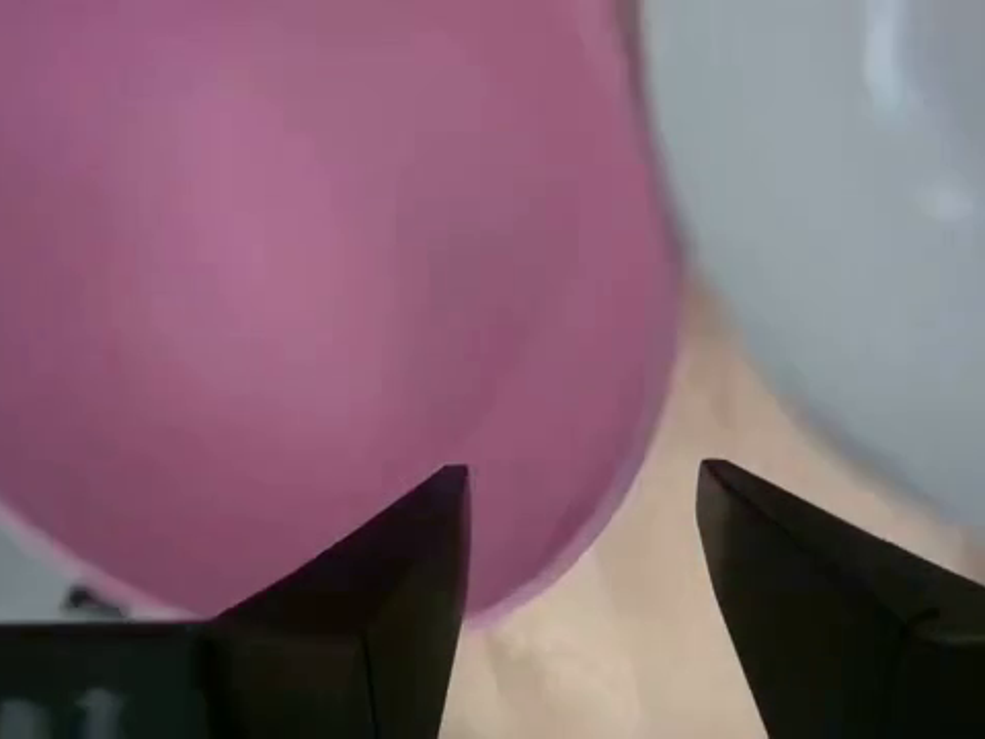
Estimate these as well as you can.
Relative to the jaws, the side-to-side position of the pink bowl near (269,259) is 7.6cm left.
Seen from the wrist camera, the pink bowl sits off the gripper axis vertically, at 2.5cm up.
Along the gripper's pointing direction, the pink bowl lies ahead of the fingertips by 7.8cm.
